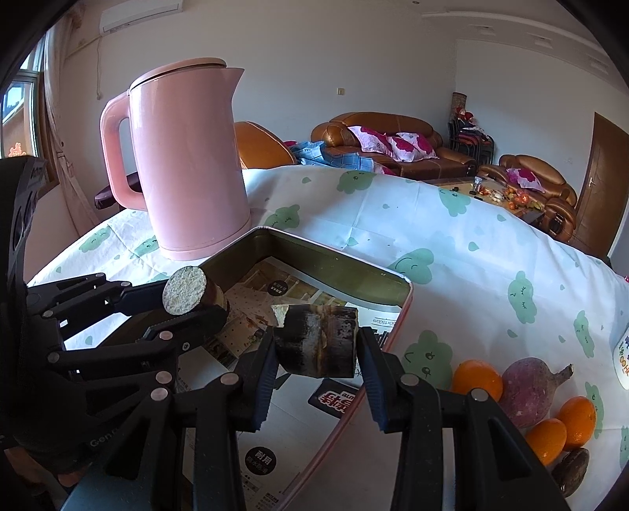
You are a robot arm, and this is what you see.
Input: Relative to the camera, is the spot at pixel (254, 315) farther off than the desk @ (452, 220)? Return a boolean.
Output: false
Input: For this image, determine the depth of the spot at pixel (258, 291). Answer in centimetres. A rough figure will do.
Output: 22
Input: Estimate depth: the spot at pixel (358, 71). Answer in centimetres. A rough figure will do.
Output: 209
